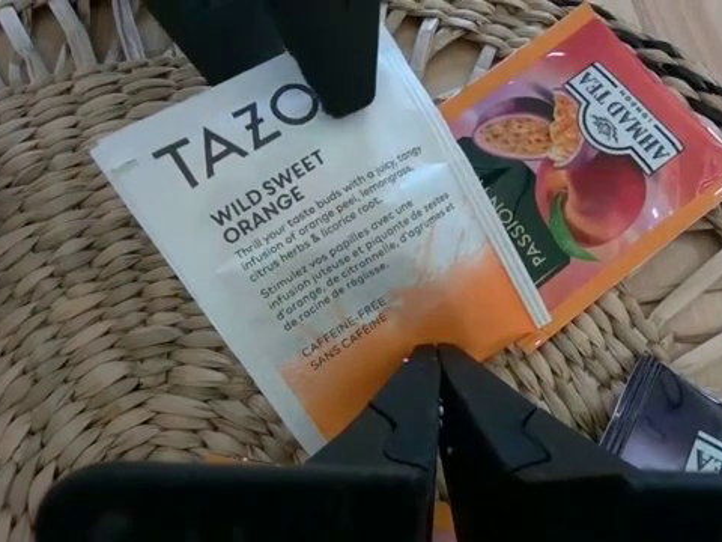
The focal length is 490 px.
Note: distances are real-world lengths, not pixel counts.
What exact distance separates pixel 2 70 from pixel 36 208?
0.051m

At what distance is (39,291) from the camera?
0.405 feet

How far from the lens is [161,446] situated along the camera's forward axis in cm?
11.0

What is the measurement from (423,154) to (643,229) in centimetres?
5.9

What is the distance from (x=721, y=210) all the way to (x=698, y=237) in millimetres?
11

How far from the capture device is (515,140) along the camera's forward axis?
0.415 ft

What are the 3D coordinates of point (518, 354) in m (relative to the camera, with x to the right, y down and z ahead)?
(0.036, 0.019, 0.111)

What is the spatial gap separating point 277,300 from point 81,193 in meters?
0.072

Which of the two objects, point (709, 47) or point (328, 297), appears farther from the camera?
point (709, 47)

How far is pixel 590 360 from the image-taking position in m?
0.111

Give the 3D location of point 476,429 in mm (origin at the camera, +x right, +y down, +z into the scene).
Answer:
(17, 23, 69)

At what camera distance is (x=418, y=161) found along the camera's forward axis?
4.19 inches

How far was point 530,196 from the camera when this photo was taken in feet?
0.398

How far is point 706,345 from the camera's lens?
0.114m

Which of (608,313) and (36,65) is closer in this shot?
(608,313)

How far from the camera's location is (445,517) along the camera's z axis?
100 mm
